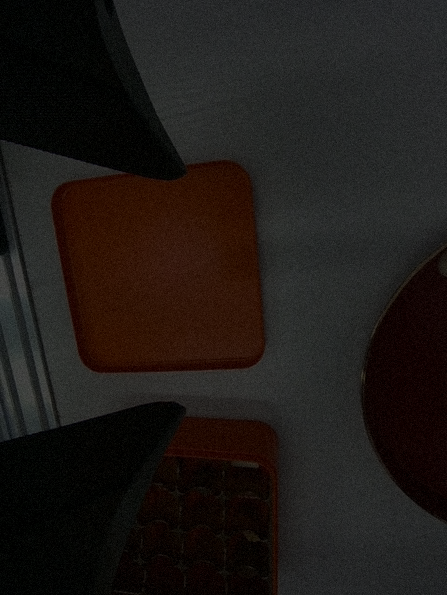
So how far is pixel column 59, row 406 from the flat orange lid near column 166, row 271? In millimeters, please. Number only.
199
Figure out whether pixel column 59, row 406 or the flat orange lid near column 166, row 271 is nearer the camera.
flat orange lid near column 166, row 271
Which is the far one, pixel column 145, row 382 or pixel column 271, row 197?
pixel column 145, row 382
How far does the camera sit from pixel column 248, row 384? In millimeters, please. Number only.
353
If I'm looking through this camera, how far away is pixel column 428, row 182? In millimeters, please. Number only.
289
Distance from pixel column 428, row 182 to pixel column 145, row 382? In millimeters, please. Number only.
311
